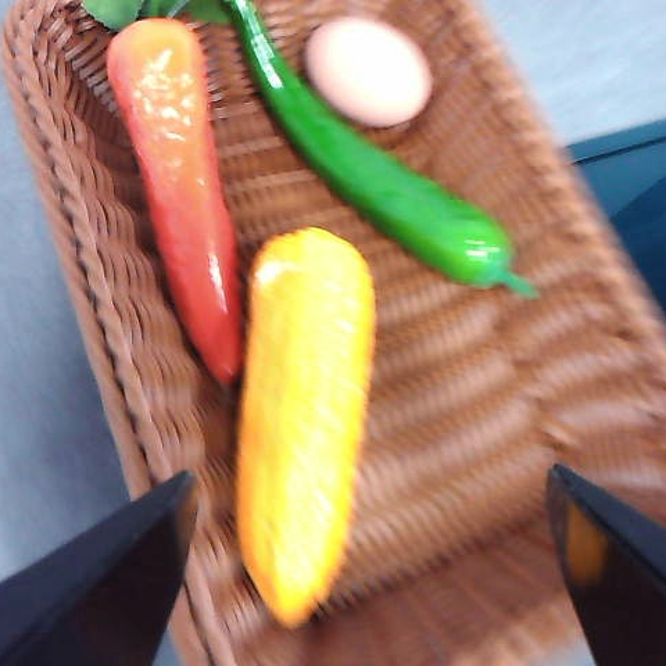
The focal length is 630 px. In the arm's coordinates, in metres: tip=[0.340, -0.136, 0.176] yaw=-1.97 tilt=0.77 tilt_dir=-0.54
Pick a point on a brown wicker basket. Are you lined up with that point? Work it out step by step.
Brown wicker basket: pixel (497, 385)
Where the gripper would land if lowered vertically: (340, 536)
Error right in the picture: about 0.072 m
Error up in the picture: about 0.068 m
Picture right, in the arm's axes = (cos(yaw), sin(yaw)) = (cos(-1.97), sin(-1.97)) = (-0.389, -0.921)
Picture up, in the arm's axes = (-sin(yaw), cos(yaw)) = (0.921, -0.389)
Move = error right * picture right + error up * picture up = 0.072 * (-0.389, -0.921) + 0.068 * (0.921, -0.389) = (0.035, -0.093) m
Goal = tip + move = (0.340, -0.136) + (0.035, -0.093) = (0.375, -0.229) m
Distance to move = sqrt(0.035^2 + (-0.093)^2) = 0.099 m
Lined up (within 0.02 m)? 0.099 >= 0.02, so no
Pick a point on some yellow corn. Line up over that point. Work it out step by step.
Yellow corn: pixel (312, 301)
Where the gripper would land if lowered vertically: (340, 536)
Error right in the picture: about -0.012 m
Error up in the picture: about 0.081 m
Picture right, in the arm's axes = (cos(yaw), sin(yaw)) = (cos(-1.97), sin(-1.97)) = (-0.389, -0.921)
Picture up, in the arm's axes = (-sin(yaw), cos(yaw)) = (0.921, -0.389)
Move = error right * picture right + error up * picture up = -0.012 * (-0.389, -0.921) + 0.081 * (0.921, -0.389) = (0.079, -0.020) m
Goal = tip + move = (0.340, -0.136) + (0.079, -0.020) = (0.419, -0.156) m
Distance to move = sqrt(0.079^2 + (-0.020)^2) = 0.081 m
Already lined up (within 0.02 m)? 0.081 >= 0.02, so no
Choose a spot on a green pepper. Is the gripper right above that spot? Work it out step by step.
Green pepper: pixel (448, 232)
Where the gripper would land if lowered vertically: (340, 536)
Error right in the picture: about 0.044 m
Error up in the picture: about 0.123 m
Picture right, in the arm's axes = (cos(yaw), sin(yaw)) = (cos(-1.97), sin(-1.97)) = (-0.389, -0.921)
Picture up, in the arm's axes = (-sin(yaw), cos(yaw)) = (0.921, -0.389)
Move = error right * picture right + error up * picture up = 0.044 * (-0.389, -0.921) + 0.123 * (0.921, -0.389) = (0.096, -0.088) m
Goal = tip + move = (0.340, -0.136) + (0.096, -0.088) = (0.436, -0.224) m
Distance to move = sqrt(0.096^2 + (-0.088)^2) = 0.130 m
Lined up (within 0.02 m)? 0.130 >= 0.02, so no
